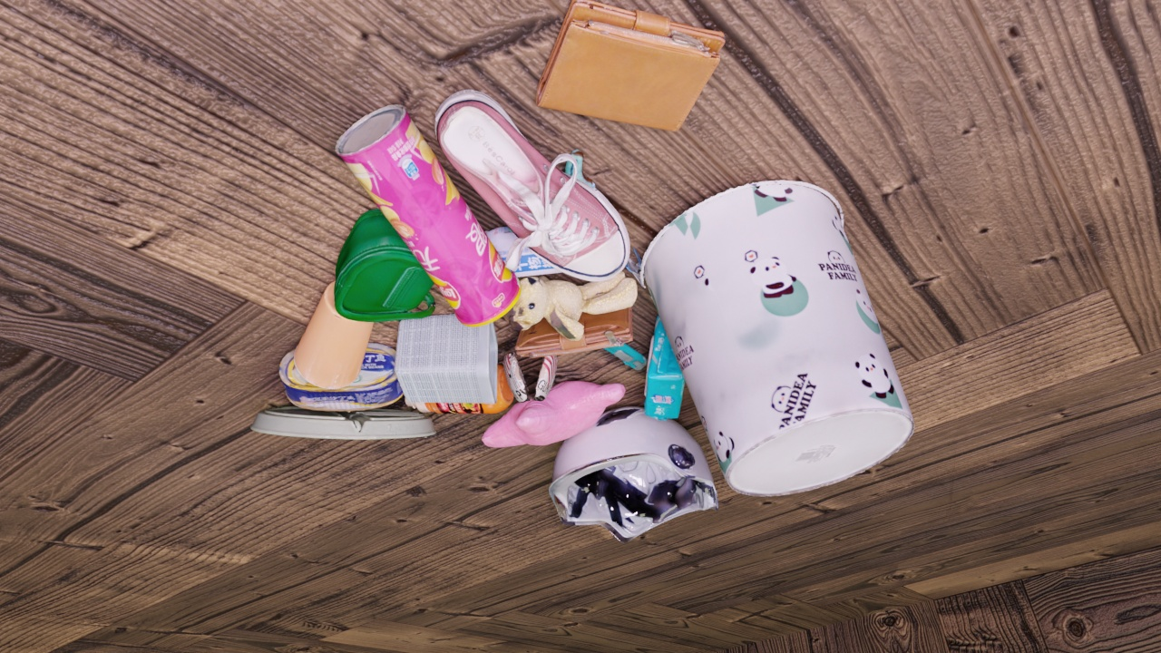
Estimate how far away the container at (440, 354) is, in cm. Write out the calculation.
Opposite edges: (395, 359), (498, 359)
Physical size across the line of sight: about 12.3 cm
Size in pixels = 498 - 395 = 103 px
Focal length: about 830 px
Distance from the camera = focal length * physical size / size in pixels = 830 * 12.3 / 103 = 99.1 cm
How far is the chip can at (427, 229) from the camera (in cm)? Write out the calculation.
Opposite edges: (362, 117), (497, 320)
Physical size across the line of sight: about 22.2 cm
Size in pixels = sqrt((497 - 362)^2 + (320 - 117)^2) = 244 px
Distance from the camera = focal length * physical size / size in pixels = 830 * 22.2 / 244 = 75.5 cm
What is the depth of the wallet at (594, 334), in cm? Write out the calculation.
Opposite edges: (516, 342), (632, 327)
Physical size across the line of sight: about 13.4 cm
Size in pixels = sqrt((632 - 516)^2 + (342 - 327)^2) = 117 px
Distance from the camera = focal length * physical size / size in pixels = 830 * 13.4 / 117 = 95.1 cm
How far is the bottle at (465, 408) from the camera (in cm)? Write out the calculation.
Opposite edges: (409, 406), (505, 373)
Physical size across the line of sight: about 13.5 cm
Size in pixels = sqrt((505 - 409)^2 + (406 - 373)^2) = 102 px
Distance from the camera = focal length * physical size / size in pixels = 830 * 13.5 / 102 = 109.9 cm
